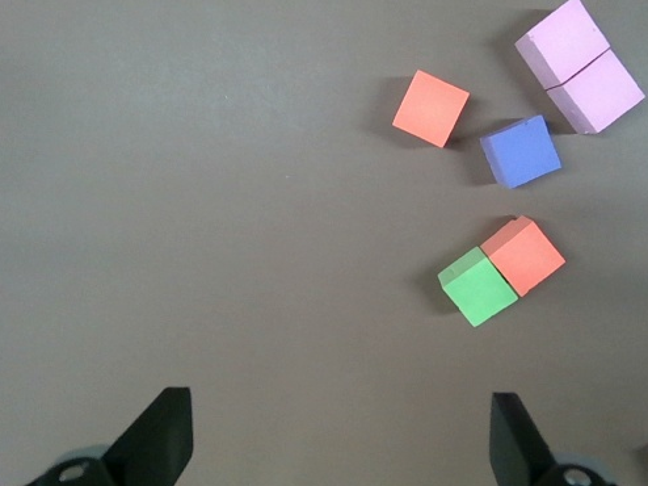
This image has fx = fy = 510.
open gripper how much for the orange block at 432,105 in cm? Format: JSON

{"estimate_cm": 6}

